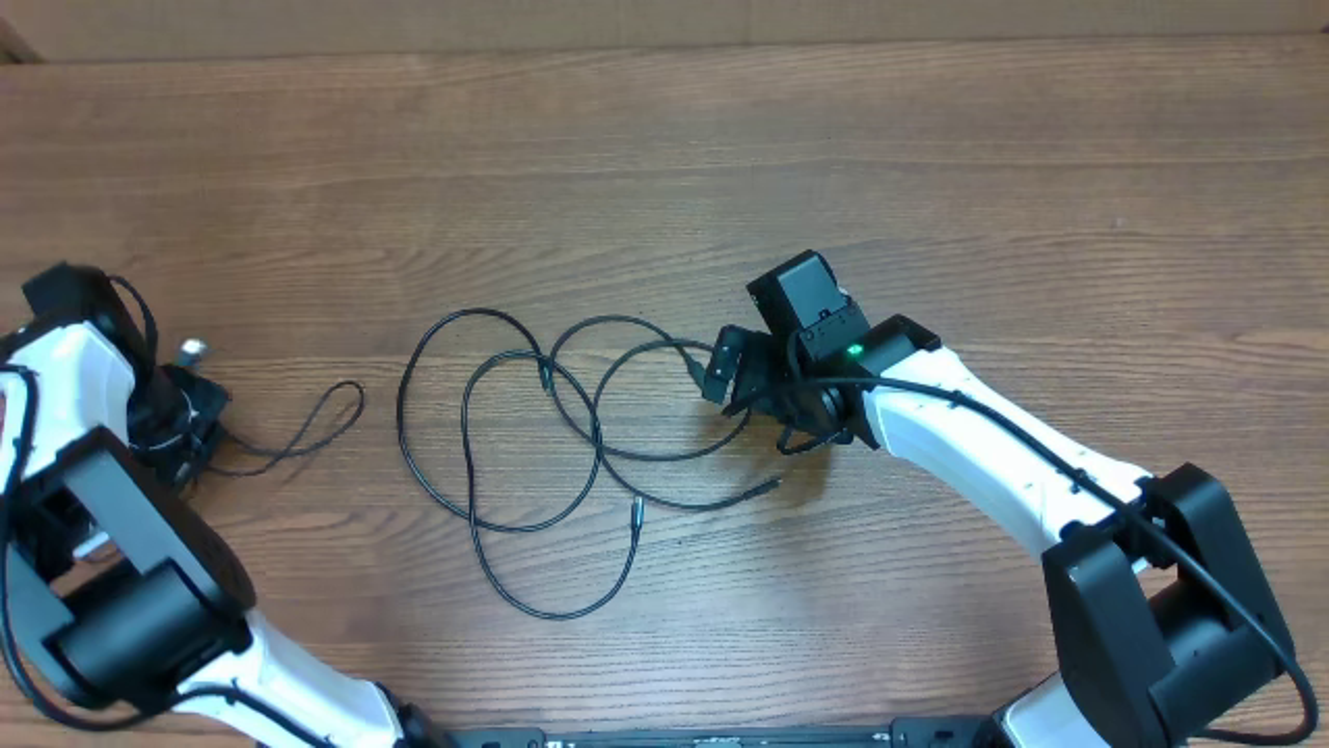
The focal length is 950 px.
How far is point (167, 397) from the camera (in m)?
0.732
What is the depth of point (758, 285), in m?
0.703
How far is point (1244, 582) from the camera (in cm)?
45.2
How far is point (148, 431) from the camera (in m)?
0.737
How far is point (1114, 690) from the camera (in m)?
0.454
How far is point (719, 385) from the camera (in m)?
0.813
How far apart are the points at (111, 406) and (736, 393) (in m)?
0.450
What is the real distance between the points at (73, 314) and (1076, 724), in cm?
68.4
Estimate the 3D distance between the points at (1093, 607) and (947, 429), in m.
0.139
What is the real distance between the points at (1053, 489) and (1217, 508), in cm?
7.3
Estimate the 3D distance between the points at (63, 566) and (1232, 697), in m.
0.595
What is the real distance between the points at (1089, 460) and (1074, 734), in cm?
20.0
